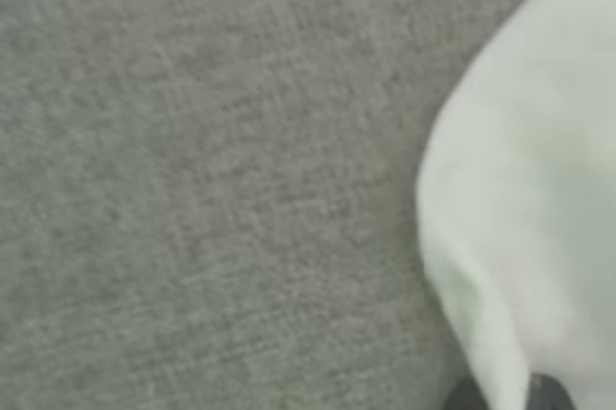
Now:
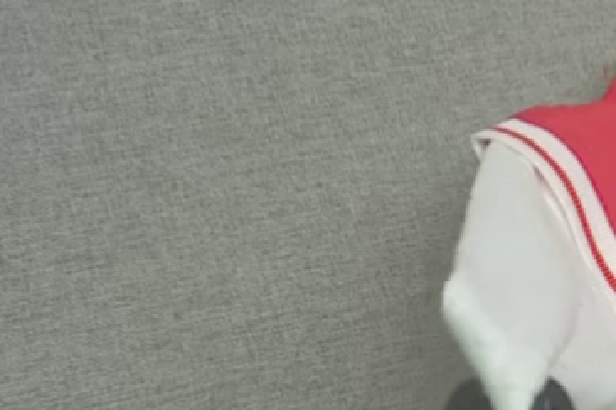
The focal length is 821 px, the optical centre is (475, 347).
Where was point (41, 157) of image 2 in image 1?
out of view
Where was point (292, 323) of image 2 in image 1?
[260, 333]
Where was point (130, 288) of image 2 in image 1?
out of view
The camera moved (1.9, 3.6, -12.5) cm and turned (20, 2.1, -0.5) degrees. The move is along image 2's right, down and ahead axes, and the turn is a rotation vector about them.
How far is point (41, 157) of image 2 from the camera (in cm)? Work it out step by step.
Same point in image 1: out of view, so can't triangulate
Depth ≈ 21.6 cm
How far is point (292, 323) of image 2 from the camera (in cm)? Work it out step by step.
Same point in image 1: (260, 333)
Lens distortion: small
Corrected for the turn = (260, 333) rotated by (-20, -2.1, 0.5) degrees = (213, 629)
Disparity in y = 629 − 323 = 306 px
Pixels from centre = 629 − 347 = 282 px
Depth = (focal length × move down − pixels from centre × move ahead) / disparity = (821 × 3.6 − 282 × (-12.5)) / 306 = (2955.6 − (-3525)) / 306 = 6480.6 / 306 = 21.2 cm
